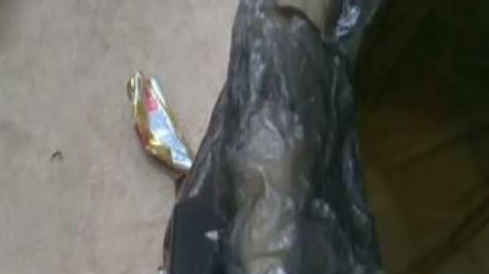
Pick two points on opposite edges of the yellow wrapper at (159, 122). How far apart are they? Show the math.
Actual size ≈ 6.0 cm
Edges: (136, 134), (174, 116)
Apparent size = √((174 - 136)² + (134 - 116)²) = 42 px
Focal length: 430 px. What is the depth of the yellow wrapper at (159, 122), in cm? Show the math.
Distance = focal length · actual size / apparent size = 430 · 6.0 / 42 = 61.4 cm
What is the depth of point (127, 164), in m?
0.59
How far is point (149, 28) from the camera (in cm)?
76.2
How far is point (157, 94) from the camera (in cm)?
63.8
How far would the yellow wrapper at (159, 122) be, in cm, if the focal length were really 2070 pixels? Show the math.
Distance = focal length · actual size / apparent size = 2070 · 6.0 / 42 = 295.7 cm
